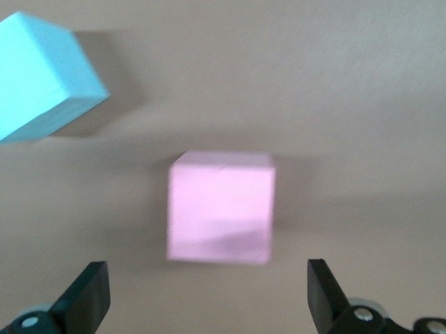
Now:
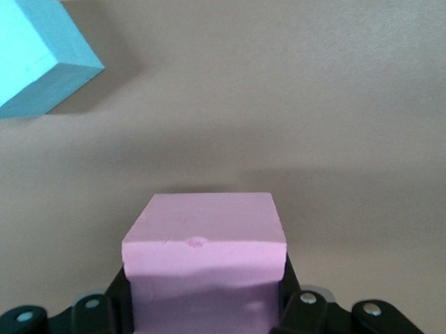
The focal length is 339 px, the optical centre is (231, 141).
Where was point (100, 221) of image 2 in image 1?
[95, 240]
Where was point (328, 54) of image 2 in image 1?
[320, 98]
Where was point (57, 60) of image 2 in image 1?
[67, 94]
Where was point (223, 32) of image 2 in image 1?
[223, 71]
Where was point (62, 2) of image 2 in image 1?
[74, 32]
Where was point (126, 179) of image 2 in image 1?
[123, 202]
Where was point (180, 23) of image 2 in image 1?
[183, 60]
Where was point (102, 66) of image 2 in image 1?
[108, 94]
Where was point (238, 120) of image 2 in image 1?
[233, 154]
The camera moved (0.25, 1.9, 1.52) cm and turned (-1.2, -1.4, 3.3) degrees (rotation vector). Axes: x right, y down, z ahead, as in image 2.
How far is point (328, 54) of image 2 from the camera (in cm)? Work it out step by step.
In image 1: (320, 98)
Lens distortion: small
With the camera's turn undone = (320, 98) rotated by (1.2, 1.4, -3.3) degrees = (326, 85)
Parallax in y = 85 - 54 = 31 px
Pixels from centre = 85 - 141 = -56 px
Depth = (focal length × move down - pixels from centre × move ahead) / parallax = (339 × 1.9 - (-56) × 1.52) / 31 = (644.1 - (-85.12)) / 31 = 729.22 / 31 = 23.5 cm
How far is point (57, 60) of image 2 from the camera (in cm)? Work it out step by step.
In image 1: (67, 94)
Lens distortion: small
With the camera's turn undone = (67, 94) rotated by (1.2, 1.4, -3.3) degrees = (74, 97)
Parallax in y = 97 - 60 = 37 px
Pixels from centre = 97 - 141 = -44 px
Depth = (focal length × move down - pixels from centre × move ahead) / parallax = (339 × 1.9 - (-44) × 1.52) / 37 = (644.1 - (-66.88)) / 37 = 710.98 / 37 = 19.2 cm
